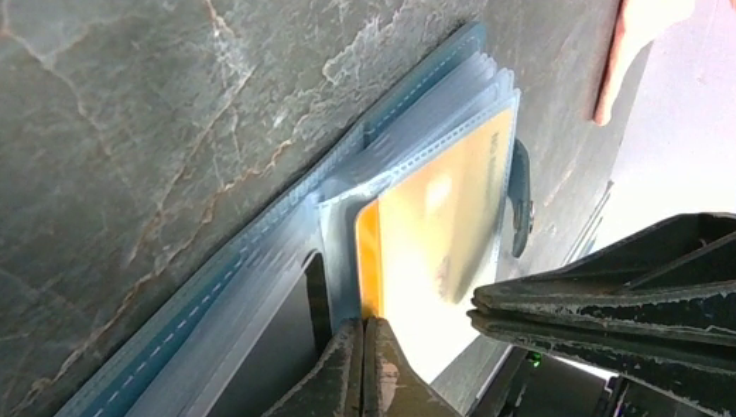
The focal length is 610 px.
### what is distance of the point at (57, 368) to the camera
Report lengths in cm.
8.3 cm.

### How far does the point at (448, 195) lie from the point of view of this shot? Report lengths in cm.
15.5 cm.

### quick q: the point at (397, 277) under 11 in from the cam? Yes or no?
Yes.

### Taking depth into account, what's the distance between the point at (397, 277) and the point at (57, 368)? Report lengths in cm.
8.1 cm.

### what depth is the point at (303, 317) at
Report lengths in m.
0.123 m.

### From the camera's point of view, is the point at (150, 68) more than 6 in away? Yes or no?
No.

